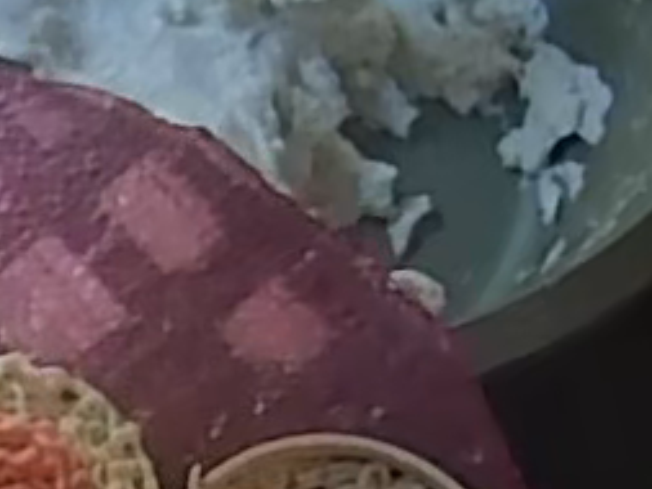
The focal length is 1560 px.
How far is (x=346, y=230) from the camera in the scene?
24.29 inches

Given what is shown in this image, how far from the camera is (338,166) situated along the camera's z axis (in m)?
0.614

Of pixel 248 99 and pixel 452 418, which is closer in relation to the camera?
pixel 452 418

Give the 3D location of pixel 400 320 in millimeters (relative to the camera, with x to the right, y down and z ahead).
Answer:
(18, 18, 387)

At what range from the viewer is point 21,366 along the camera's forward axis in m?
0.373

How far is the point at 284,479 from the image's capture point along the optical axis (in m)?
0.368

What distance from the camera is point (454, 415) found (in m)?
0.379

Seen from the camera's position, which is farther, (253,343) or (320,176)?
(320,176)

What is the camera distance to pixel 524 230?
2.035ft

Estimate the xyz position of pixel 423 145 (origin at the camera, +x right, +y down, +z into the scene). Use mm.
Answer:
(39, -40, 640)

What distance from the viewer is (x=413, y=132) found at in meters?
0.641

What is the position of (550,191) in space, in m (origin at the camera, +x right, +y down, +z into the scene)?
(0.086, -0.021, 0.621)

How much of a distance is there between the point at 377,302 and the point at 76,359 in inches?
2.97

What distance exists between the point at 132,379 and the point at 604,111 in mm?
277

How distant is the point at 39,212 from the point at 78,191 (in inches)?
0.45

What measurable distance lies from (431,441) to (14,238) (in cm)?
11.5

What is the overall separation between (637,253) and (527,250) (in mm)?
188

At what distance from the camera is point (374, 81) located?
2.088 feet

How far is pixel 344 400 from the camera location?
37.9cm
